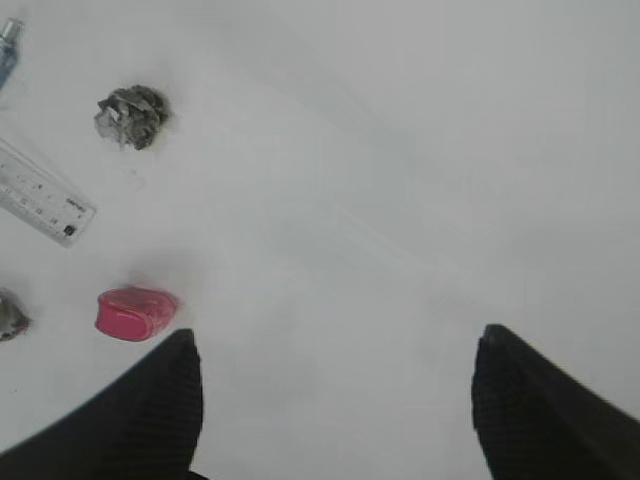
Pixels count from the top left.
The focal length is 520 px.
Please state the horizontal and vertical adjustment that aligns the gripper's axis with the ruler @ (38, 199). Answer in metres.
Left by 0.173 m, down by 0.037 m.
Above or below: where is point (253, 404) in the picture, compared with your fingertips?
Below.
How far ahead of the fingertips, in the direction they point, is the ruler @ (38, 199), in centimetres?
Roughly 19.6 cm.
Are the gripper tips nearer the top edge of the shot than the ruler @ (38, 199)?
No.
